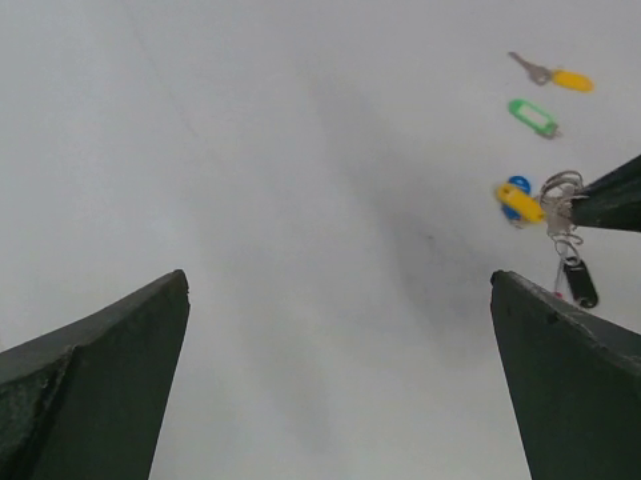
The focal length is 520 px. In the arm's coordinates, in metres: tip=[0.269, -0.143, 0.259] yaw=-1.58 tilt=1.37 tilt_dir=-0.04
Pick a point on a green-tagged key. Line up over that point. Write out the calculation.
Green-tagged key: pixel (532, 115)
Spot straight below the gripper: (290, 411)
Gap right in the picture ≈ 0.233 m
Gap up in the picture ≈ 0.286 m
Picture right, in the arm's axes = (cos(yaw), sin(yaw)) = (cos(-1.58), sin(-1.58)) = (-0.009, -1.000)
Picture up, in the arm's axes = (-sin(yaw), cos(yaw)) = (1.000, -0.009)
Move = gap right · picture right + gap up · picture up = 0.233 · (-0.009, -1.000) + 0.286 · (1.000, -0.009) = (0.284, -0.236) m
Goal = tip + move = (0.269, -0.143) + (0.284, -0.236) = (0.553, -0.379) m
Length of the move = √(0.284² + (-0.236)²) = 0.369 m
Lined up to begin with (within 0.02 m)? 0.369 ≥ 0.02, so no
